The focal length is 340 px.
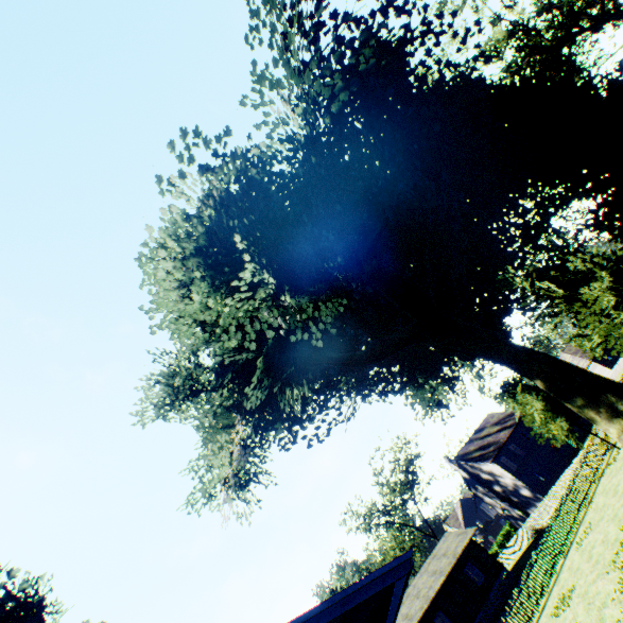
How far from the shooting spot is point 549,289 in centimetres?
1178

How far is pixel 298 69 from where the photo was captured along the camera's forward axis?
1453 centimetres

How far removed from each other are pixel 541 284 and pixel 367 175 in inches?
488

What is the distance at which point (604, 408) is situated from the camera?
1846 centimetres

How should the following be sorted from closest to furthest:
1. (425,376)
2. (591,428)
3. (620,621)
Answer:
(620,621)
(425,376)
(591,428)

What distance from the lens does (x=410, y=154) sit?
18.3 m

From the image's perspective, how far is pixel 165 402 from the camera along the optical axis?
26.1 meters

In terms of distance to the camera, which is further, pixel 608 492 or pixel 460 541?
pixel 460 541

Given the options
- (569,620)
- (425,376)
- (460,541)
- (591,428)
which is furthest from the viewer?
(591,428)

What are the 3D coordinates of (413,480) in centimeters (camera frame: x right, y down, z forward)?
(1646, 2723, 5490)

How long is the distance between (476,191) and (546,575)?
83.5 feet

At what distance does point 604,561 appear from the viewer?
13.5 m

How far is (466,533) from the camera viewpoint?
111ft

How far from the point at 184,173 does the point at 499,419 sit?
53.0m

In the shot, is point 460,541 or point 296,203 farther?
point 460,541

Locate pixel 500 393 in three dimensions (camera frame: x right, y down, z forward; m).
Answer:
(14.59, 6.28, 25.97)

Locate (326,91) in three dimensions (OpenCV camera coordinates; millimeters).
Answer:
(637, -9568, 14628)

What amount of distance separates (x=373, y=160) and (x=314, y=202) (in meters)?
6.47

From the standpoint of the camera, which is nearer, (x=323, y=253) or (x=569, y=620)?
(x=569, y=620)

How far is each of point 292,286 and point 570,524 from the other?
23.0 meters

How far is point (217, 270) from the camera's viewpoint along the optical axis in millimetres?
16429

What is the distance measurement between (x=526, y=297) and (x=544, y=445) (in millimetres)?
43676

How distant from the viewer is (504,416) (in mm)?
50893
